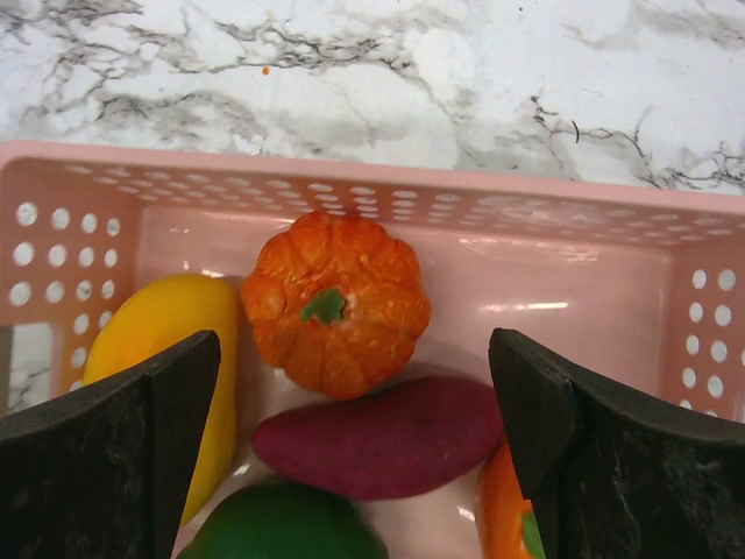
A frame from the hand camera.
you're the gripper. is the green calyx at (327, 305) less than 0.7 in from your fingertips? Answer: No.
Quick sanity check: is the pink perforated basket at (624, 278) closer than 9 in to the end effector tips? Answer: Yes.
